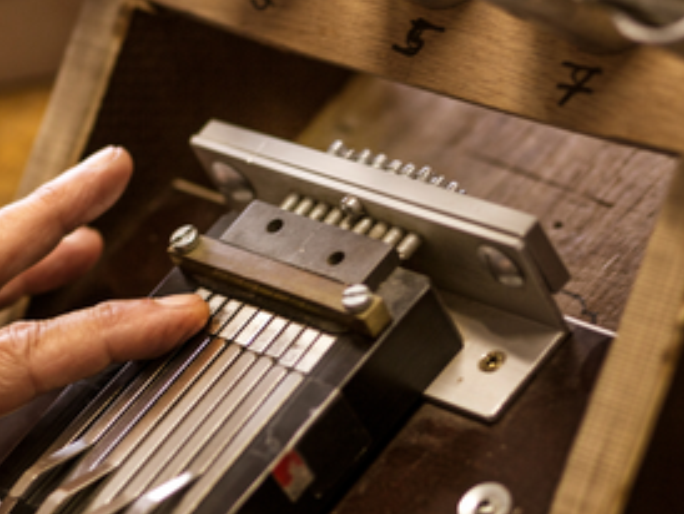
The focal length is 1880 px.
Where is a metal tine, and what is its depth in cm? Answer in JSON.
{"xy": [153, 440], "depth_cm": 50.8}
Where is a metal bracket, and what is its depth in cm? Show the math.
Pixel: (453, 253)
Endpoints: (208, 123), (557, 343)
Apparent size = √((557 - 208)² + (343 - 123)²) = 413 px
Physical size ≈ 11.4 cm
Distance from the camera = focal length × physical size / apparent size = 1880 × 11.4 / 413 = 51.9 cm
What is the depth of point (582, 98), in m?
0.486
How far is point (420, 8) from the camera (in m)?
0.520
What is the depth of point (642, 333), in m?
0.463
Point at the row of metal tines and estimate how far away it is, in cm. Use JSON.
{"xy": [163, 440], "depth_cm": 50.7}
